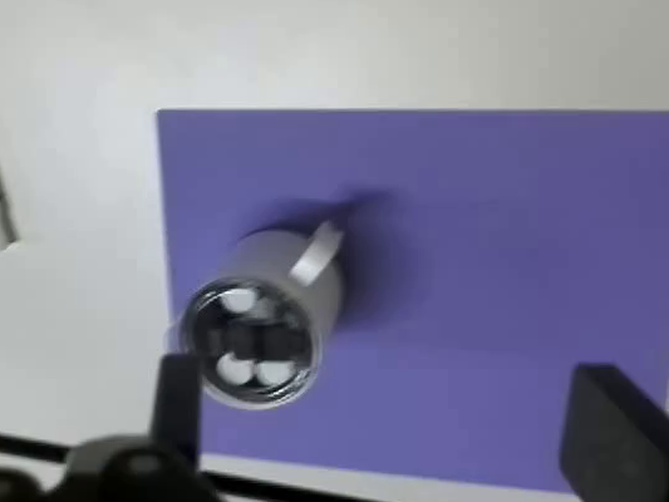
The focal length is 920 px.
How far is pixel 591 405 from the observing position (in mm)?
160

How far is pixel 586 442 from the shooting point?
6.39 inches

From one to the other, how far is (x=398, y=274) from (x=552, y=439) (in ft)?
0.506

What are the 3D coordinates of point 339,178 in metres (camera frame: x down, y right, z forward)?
(-0.046, 0.002, 0.599)

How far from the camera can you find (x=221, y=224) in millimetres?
621

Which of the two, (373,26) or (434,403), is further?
(434,403)

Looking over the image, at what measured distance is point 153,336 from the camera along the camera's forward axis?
657mm

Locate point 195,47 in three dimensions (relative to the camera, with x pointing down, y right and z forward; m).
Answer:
(-0.129, -0.089, 0.584)

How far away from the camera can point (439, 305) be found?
61.6cm

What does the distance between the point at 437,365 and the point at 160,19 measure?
0.291 meters

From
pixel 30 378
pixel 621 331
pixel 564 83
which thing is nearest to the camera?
pixel 564 83

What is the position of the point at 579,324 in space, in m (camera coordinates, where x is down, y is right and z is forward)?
(0.047, 0.153, 0.606)

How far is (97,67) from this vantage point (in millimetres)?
598

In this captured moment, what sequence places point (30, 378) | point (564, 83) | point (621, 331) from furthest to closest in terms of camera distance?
1. point (30, 378)
2. point (621, 331)
3. point (564, 83)

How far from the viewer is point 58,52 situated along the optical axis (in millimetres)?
599

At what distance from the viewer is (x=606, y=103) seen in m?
0.560

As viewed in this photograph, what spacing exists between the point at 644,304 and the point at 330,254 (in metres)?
0.204

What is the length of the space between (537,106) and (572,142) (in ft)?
0.100

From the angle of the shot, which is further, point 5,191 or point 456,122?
point 5,191

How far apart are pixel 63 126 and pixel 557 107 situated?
31.7 cm

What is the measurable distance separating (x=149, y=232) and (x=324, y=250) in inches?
6.18

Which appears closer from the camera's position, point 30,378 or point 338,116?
point 338,116

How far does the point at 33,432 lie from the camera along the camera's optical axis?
0.702m
